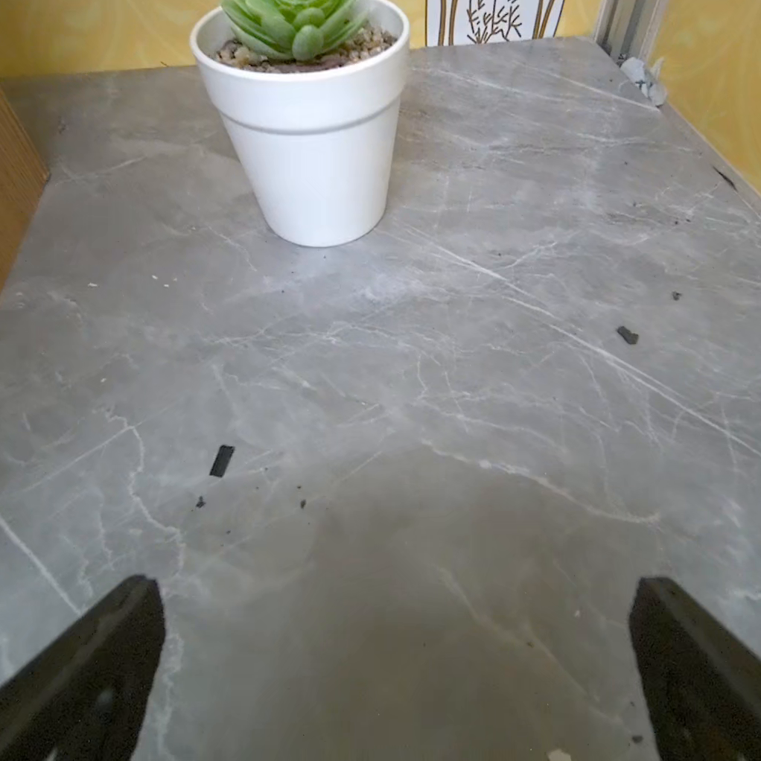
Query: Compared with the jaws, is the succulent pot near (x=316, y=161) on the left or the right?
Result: left
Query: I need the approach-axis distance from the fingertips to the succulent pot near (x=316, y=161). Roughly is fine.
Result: roughly 16 centimeters
